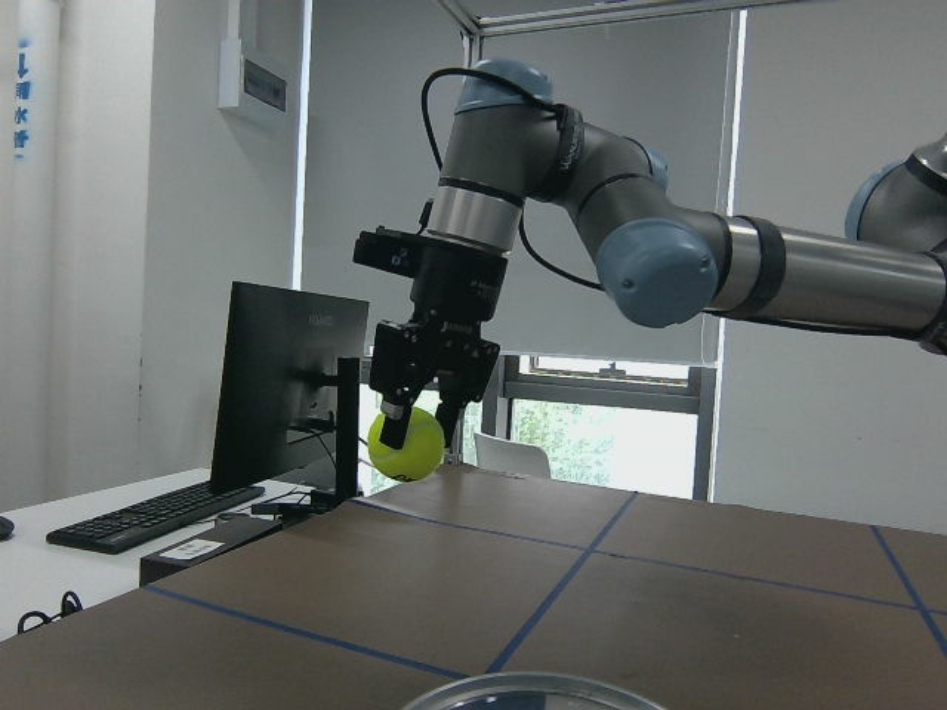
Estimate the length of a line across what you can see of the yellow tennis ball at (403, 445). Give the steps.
True span ≈ 6.2 cm
Opposite edges: (368, 453), (442, 438)
Span in pixels = √((442 − 368)² + (453 − 438)²) = 76 px
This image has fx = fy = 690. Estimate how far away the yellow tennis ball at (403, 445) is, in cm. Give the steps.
Depth = focal length × true span / span in pixels = 690 × 6.2 / 76 = 56.3 cm
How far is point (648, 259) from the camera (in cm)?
49.2
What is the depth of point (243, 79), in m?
2.391
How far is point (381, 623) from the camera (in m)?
0.686
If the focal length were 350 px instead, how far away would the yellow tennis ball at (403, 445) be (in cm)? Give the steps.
Depth = focal length × true span / span in pixels = 350 × 6.2 / 76 = 28.6 cm
